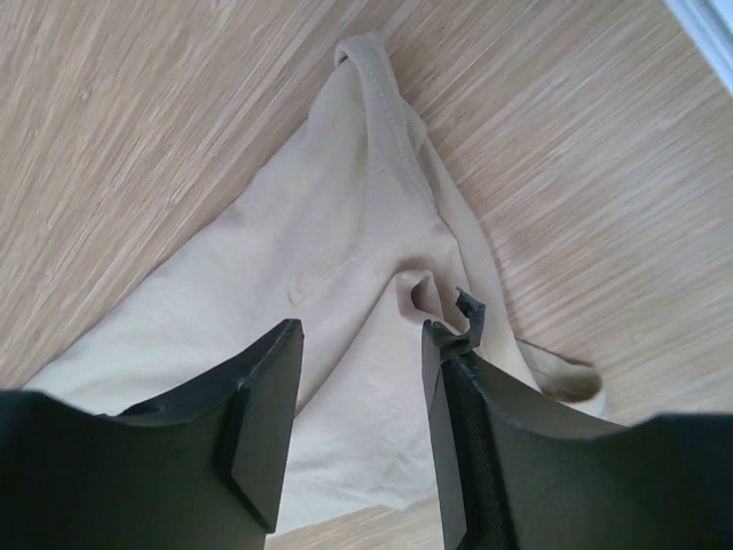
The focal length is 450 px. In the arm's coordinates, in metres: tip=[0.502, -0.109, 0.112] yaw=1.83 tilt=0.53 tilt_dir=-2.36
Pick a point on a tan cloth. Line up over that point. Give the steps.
Tan cloth: pixel (352, 237)
Where the gripper would land: (416, 235)
Gap right in the picture ≈ -0.035 m
Gap up in the picture ≈ -0.004 m
Picture right, in the arm's axes = (cos(yaw), sin(yaw)) = (cos(1.83), sin(1.83)) = (-0.256, 0.967)
Picture up, in the arm's axes = (-sin(yaw), cos(yaw)) = (-0.967, -0.256)
Move = gap right · picture right + gap up · picture up = -0.035 · (-0.256, 0.967) + (-0.004) · (-0.967, -0.256) = (0.013, -0.033) m
New position = tip + move = (0.502, -0.109) + (0.013, -0.033) = (0.515, -0.142) m
Distance to move = √(0.013² + (-0.033)²) = 0.035 m
Lined up before the move (within 0.02 m)? 0.035 ≥ 0.02, so no
